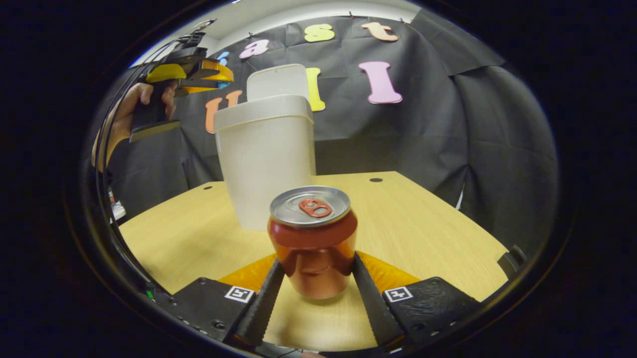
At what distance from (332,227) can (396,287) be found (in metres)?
0.06

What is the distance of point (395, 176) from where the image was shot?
0.64 metres

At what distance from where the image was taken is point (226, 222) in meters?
0.36

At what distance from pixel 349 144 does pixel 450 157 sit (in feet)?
1.70

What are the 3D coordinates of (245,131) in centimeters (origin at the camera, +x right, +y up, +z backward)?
(-13.8, 11.2, -25.3)

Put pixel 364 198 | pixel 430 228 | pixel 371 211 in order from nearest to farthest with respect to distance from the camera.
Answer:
pixel 430 228 → pixel 371 211 → pixel 364 198

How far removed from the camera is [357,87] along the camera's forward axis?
0.60m

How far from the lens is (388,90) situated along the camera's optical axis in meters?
0.55

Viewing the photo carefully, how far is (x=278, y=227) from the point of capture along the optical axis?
92 millimetres

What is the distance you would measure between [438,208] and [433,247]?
173mm

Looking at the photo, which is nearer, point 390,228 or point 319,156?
point 390,228

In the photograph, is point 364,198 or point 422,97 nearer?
point 364,198

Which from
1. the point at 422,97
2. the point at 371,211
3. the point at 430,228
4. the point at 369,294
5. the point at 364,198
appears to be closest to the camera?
the point at 369,294

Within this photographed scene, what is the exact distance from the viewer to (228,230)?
1.060ft

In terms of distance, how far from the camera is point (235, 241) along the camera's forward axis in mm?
280

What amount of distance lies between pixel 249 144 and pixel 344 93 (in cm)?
58.9

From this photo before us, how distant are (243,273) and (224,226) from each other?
0.32 m

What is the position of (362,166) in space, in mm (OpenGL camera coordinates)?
(197, 97, -730)

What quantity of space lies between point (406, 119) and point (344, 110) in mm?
290

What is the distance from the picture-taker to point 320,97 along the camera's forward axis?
0.65m

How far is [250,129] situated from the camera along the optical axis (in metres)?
0.25

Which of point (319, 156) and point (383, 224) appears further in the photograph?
point (319, 156)

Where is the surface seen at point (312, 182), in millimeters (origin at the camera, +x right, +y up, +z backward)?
(-18, 5, -335)
